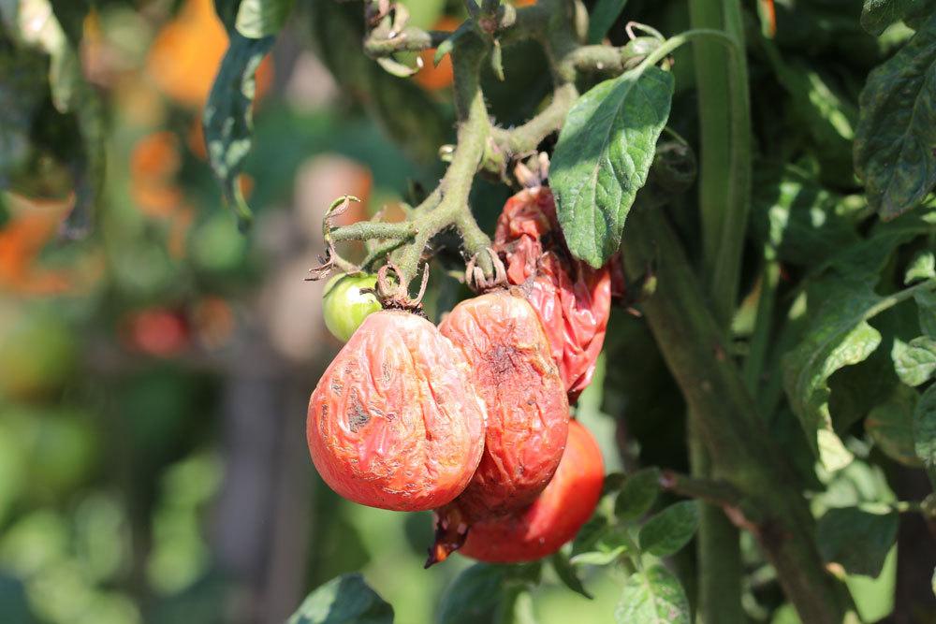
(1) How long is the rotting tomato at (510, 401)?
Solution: Looks like 6.0 cm.
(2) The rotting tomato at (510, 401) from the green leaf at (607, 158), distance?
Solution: 7.3 cm
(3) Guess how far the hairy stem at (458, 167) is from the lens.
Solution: The depth is 47.7 cm.
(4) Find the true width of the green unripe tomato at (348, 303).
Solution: About 1.9 cm across.
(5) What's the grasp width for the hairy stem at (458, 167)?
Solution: 0.8 cm, roughly.
